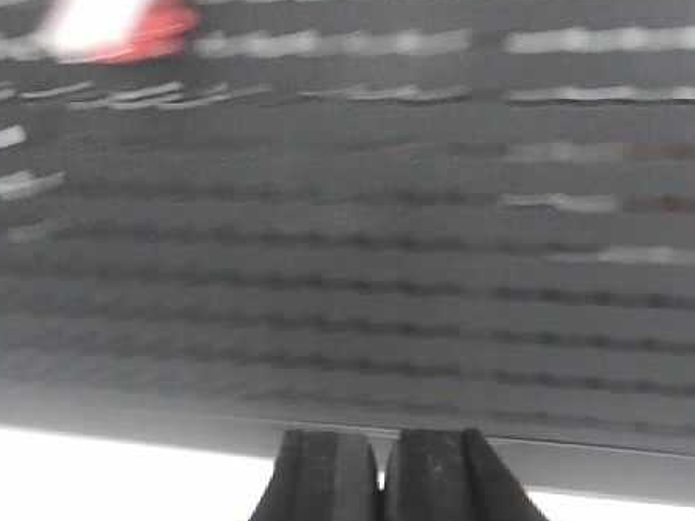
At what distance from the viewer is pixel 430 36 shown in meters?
0.239

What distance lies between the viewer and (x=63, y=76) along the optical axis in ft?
0.892

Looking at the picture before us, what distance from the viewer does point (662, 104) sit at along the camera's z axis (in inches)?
8.98

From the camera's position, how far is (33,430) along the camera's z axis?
33.5 centimetres

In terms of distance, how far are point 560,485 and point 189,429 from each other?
0.146m

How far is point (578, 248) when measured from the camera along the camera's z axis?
0.250 m

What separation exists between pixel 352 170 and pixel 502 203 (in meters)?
0.051

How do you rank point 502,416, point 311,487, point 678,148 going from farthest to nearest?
point 502,416, point 678,148, point 311,487

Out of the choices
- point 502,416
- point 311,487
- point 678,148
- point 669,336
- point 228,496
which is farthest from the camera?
point 228,496

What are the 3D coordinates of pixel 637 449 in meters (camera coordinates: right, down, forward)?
(0.103, 0.067, 0.271)

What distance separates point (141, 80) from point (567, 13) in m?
0.138

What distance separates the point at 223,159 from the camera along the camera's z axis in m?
0.268

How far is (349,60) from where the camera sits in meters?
0.248

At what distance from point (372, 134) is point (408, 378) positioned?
90 millimetres

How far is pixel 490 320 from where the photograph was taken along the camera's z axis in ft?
0.876

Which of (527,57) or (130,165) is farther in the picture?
(130,165)

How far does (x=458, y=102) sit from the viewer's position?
244 mm

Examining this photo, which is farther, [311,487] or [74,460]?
[74,460]

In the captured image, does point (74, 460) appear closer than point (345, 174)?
No

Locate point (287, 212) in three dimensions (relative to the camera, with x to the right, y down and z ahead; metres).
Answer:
(-0.021, -0.017, 0.270)

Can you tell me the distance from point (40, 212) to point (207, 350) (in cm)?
7.9

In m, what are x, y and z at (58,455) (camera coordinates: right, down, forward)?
(-0.120, 0.082, 0.330)

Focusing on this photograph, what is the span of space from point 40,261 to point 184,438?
0.292 feet
